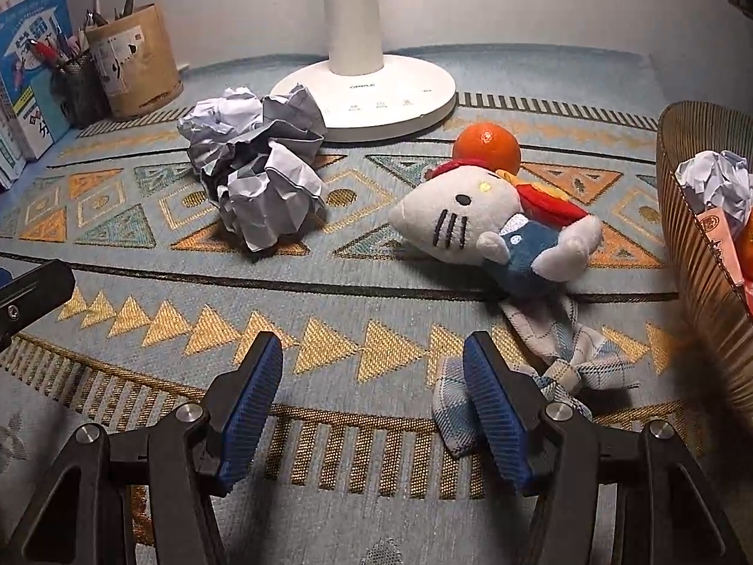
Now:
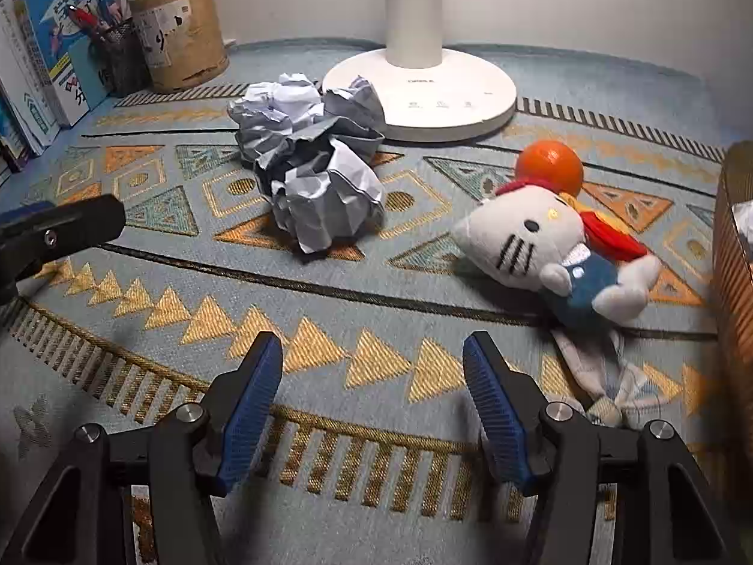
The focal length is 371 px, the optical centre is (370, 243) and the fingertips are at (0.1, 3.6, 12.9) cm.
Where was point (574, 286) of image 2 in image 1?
[512, 252]
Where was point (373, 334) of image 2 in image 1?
[320, 321]
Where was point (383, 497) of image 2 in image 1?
[339, 479]
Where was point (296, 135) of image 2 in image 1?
[236, 139]
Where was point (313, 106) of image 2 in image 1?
[257, 116]
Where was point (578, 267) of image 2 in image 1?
[516, 235]
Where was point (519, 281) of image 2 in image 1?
[460, 256]
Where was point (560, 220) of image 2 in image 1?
[492, 192]
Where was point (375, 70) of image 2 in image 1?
[318, 79]
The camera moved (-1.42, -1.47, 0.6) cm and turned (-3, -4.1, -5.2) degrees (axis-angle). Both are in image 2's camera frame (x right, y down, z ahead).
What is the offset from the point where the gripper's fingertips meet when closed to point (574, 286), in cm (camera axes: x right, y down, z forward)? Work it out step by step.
Same point in image 1: (512, 252)
Lens distortion: too large to triangulate
Estimated depth ≈ 12.9 cm
Right of the camera ≈ 8.0 cm
Down from the camera ≈ 1.7 cm
Offset = (right, down, depth) - fingertips = (8.0, 1.7, 12.9) - (0.1, 3.6, 12.9) = (7.9, -1.9, 0.0) cm
Between the fingers? no
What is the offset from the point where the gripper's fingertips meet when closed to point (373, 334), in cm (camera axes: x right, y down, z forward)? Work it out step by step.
Same point in image 1: (320, 321)
Lens distortion: small
With the camera's turn undone = (320, 321) rotated by (3, 4.1, 5.2) degrees = (341, 297)
Parallax in y = 297 - 334 = -37 px
Pixels from centre = 297 - 243 = 54 px
Depth = (focal length × move down - pixels from centre × move ahead) / parallax = (371 × (-1.47) - 54 × 0.6) / (-37) = (-545.37 - 32.4) / (-37) = -577.77 / (-37) = 15.6 cm
Right of the camera = (x - centre x) × depth / focal length = (373 - 370) × 15.6 / 371 = 0.1 cm
Down from the camera = (y - centre y) × depth / focal length = (334 - 243) × 15.6 / 371 = 3.8 cm
Offset = (right, down, depth) - fingertips = (0.1, 3.8, 15.6) - (0.1, 3.6, 12.9) = (0.0, 0.2, 2.7) cm
Between the fingers? no
